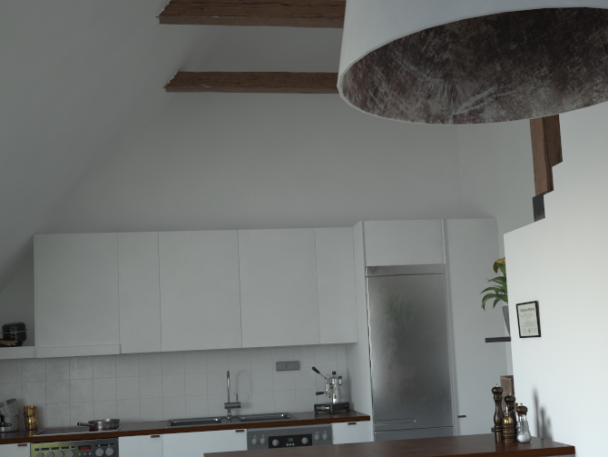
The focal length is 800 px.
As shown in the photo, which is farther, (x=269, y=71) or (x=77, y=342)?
(x=269, y=71)

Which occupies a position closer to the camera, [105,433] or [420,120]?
[420,120]

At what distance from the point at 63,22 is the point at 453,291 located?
11.3 ft

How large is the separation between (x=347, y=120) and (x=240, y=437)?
2.85 m

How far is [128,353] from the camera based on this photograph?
6399 millimetres

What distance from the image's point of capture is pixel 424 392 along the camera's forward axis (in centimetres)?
589

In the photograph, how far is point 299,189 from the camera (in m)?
6.80

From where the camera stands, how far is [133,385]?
6.36 meters

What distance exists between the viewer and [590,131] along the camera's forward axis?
347 centimetres

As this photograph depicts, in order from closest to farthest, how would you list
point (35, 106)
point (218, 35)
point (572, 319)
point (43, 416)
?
point (572, 319) → point (35, 106) → point (43, 416) → point (218, 35)

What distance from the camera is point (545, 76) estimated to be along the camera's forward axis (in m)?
1.96

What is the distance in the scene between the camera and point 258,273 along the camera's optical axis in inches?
243

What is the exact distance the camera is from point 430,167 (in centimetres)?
699

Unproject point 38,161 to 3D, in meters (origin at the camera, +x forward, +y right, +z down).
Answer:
(4.99, -1.62, -0.41)

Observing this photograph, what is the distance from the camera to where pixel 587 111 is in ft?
11.4

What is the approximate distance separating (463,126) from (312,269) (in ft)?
6.23

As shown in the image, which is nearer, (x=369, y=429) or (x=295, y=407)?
(x=369, y=429)

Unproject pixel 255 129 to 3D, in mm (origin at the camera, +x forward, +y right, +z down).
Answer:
(6829, -406, -828)

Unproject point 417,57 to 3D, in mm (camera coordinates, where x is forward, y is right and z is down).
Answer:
(1975, 278, -414)

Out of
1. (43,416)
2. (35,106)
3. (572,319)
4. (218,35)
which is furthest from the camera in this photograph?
(218,35)

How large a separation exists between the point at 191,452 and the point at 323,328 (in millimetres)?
1360

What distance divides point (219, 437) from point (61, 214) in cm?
213

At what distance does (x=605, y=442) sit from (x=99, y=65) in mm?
3399
